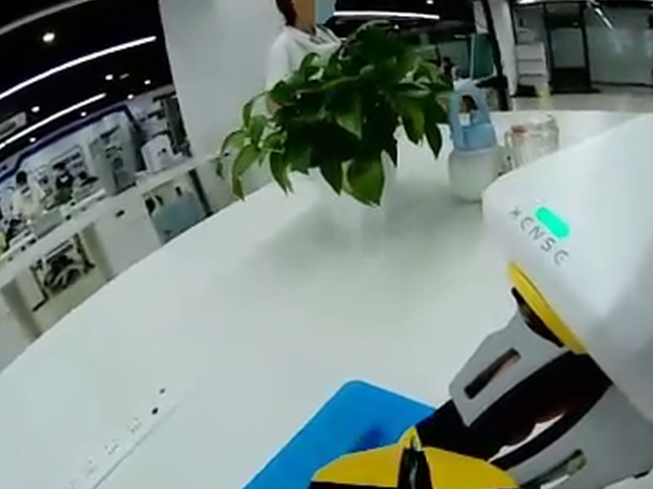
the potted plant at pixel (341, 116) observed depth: 46.7cm
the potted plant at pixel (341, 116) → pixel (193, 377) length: 36.8cm
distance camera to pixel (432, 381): 31.3cm
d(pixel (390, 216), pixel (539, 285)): 60.3cm
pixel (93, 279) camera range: 182.6cm
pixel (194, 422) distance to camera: 35.4cm
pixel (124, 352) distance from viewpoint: 52.3cm
